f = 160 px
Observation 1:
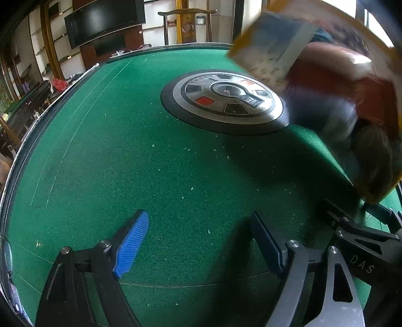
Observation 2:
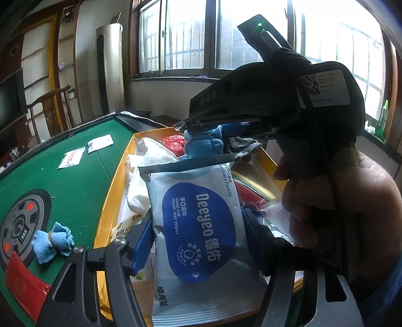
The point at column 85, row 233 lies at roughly 0.168 meters from the camera.
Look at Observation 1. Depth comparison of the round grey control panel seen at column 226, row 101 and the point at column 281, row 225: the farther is the round grey control panel seen at column 226, row 101.
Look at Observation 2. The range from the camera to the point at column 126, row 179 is 0.238 meters.
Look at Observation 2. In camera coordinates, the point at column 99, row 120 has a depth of 0.548 meters.
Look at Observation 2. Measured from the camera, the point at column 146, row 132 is 0.307 meters away.
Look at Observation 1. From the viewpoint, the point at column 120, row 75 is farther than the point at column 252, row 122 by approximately 0.122 meters.
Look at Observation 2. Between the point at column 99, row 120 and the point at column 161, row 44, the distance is 1.291 meters.
